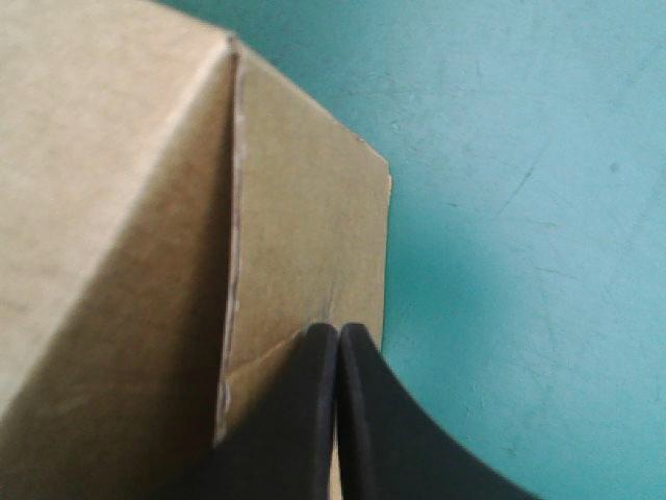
Q: Is the surface at (350, 444) nearer to the camera than the surface at (519, 76), or the other way round?
A: the surface at (350, 444)
